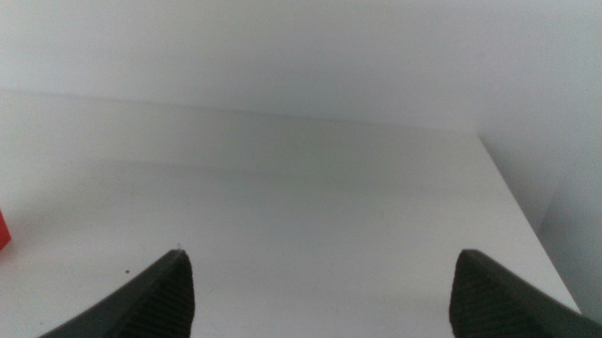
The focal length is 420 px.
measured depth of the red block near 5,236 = 359mm
